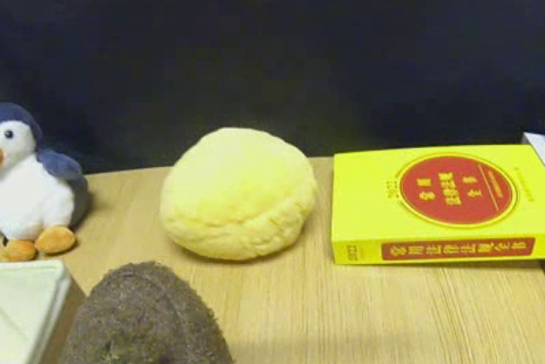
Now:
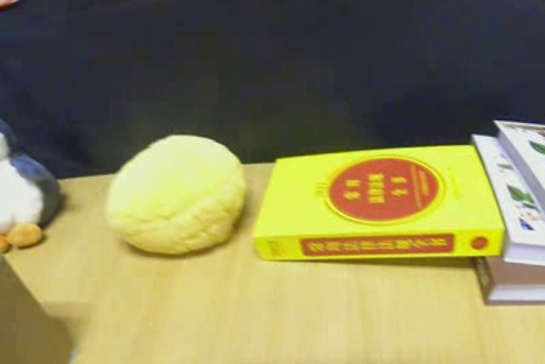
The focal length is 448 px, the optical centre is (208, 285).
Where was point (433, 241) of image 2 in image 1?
[514, 245]
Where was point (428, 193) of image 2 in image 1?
[502, 195]
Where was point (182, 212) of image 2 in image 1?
[257, 216]
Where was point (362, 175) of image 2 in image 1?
[431, 174]
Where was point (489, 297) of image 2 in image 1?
out of view
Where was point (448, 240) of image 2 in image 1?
[528, 243]
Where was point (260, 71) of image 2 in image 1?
[305, 61]
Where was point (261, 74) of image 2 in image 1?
[306, 63]
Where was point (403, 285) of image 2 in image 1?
[483, 288]
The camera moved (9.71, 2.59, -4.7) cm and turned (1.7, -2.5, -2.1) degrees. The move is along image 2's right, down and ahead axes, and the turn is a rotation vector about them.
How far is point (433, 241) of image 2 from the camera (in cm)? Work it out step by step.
Match in image 1: (514, 245)
Lens distortion: too large to triangulate
Estimated depth: about 41.1 cm
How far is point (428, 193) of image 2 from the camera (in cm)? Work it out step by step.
Match in image 1: (502, 195)
Lens distortion: too large to triangulate
Estimated depth: about 44.5 cm
